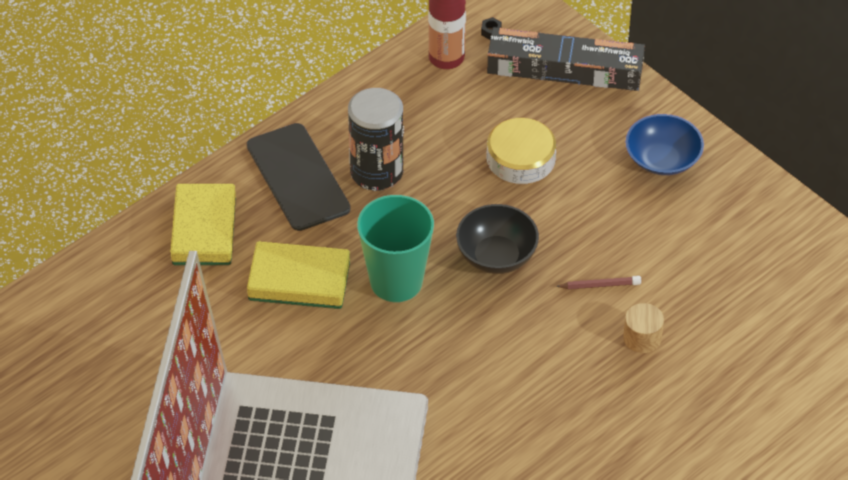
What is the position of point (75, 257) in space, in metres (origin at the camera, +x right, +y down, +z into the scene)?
(-0.418, 0.021, 3.019)

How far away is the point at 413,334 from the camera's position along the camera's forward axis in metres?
2.945

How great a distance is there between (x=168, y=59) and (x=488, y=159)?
146.8 centimetres

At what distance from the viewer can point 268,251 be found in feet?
9.817

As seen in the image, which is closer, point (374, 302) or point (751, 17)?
point (374, 302)

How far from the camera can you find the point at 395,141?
3025mm

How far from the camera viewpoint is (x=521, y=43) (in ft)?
10.475

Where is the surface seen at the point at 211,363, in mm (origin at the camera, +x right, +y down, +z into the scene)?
(-238, 138, 2820)

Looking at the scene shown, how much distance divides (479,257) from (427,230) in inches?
4.09

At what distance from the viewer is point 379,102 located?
301.3 cm

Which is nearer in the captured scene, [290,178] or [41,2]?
[290,178]

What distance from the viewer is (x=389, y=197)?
2.938 metres

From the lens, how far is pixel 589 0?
454.2 centimetres

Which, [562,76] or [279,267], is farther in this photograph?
[562,76]

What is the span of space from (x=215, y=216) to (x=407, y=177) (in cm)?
24.6

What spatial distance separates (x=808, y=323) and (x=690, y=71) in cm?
76.4

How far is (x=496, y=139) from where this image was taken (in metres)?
3.092
